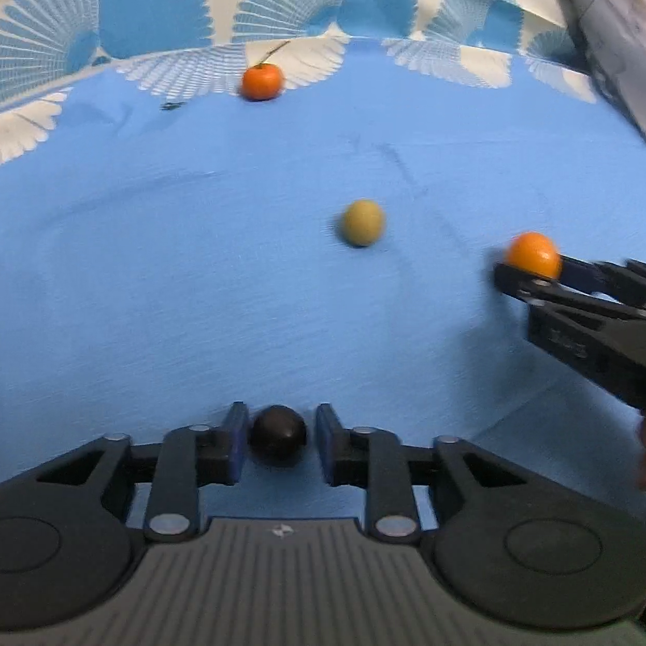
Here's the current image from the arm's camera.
### From the camera's point of view, does the yellow-green round fruit at (363, 223) need to move closer or farther to get to the stem at (275, 50)?
farther

### camera frame: the location of the small dark round fruit at (277, 435) relative to the yellow-green round fruit at (363, 223), as left/right, up/down, forward/back distances? Measure in centimetres. No need to be exact.
left 5, down 10, back 7

### Please say whether the yellow-green round fruit at (363, 223) is too wide for gripper fingers that open to 1 centimeter. (Y/N)
Y

### If someone slid the small dark round fruit at (277, 435) over to the stem at (275, 50), would it travel up or down in the frame?
up

